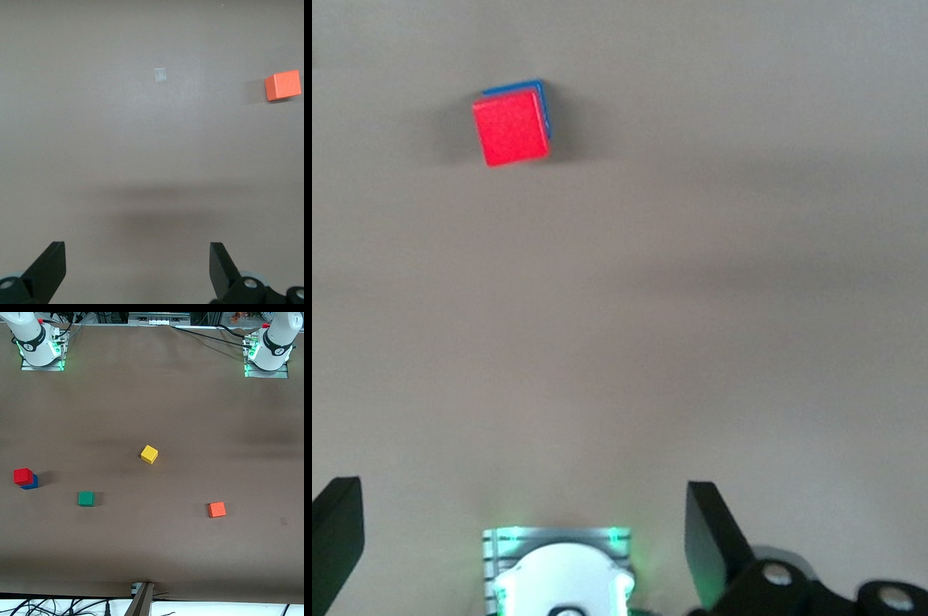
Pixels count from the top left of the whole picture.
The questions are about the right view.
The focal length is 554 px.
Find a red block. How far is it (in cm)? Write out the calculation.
Pixel: (511, 127)
Endpoints: (505, 94), (517, 160)
Size in the image = √((517 − 505)² + (160 − 94)²) = 67 px
Real size ≈ 5.0 cm
Depth = focal length × real size ÷ size in the image = 554 × 5.0 ÷ 67 = 41.3 cm
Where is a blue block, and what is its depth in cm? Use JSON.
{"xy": [531, 86], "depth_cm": 45.9}
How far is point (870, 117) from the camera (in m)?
0.515
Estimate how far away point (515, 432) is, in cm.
65.6
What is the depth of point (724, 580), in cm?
11.4
